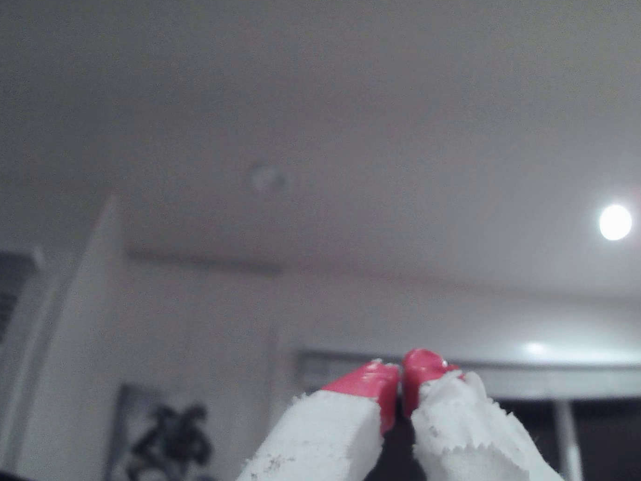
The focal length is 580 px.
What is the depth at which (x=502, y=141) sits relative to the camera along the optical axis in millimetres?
1543

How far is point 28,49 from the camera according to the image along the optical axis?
1.450m

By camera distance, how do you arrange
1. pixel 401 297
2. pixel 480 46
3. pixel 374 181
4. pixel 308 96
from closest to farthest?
1. pixel 480 46
2. pixel 308 96
3. pixel 374 181
4. pixel 401 297

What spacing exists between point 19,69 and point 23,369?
928mm

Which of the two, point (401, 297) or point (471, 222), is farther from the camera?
point (401, 297)

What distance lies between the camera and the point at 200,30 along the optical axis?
1.388m

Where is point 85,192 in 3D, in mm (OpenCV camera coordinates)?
(-838, -173, 1877)

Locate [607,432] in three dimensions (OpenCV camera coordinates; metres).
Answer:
(0.971, 0.659, 1.645)

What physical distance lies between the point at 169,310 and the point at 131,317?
0.149 meters

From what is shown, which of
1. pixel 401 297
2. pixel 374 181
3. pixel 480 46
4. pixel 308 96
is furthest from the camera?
pixel 401 297

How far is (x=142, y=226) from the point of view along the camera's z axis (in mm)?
2007

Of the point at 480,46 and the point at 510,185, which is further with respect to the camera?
the point at 510,185

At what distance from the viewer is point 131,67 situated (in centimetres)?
149.4

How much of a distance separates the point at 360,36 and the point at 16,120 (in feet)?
3.932

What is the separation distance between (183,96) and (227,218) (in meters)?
0.502

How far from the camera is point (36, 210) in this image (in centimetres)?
181.0

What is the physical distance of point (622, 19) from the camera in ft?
3.854

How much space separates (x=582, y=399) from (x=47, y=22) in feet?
6.960

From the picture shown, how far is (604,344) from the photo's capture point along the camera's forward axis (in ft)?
6.213

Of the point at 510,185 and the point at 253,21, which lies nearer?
the point at 253,21

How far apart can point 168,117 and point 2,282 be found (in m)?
0.770

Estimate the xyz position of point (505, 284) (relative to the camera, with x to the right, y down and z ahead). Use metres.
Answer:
(0.670, 0.162, 2.011)

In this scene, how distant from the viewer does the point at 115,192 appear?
188.1cm
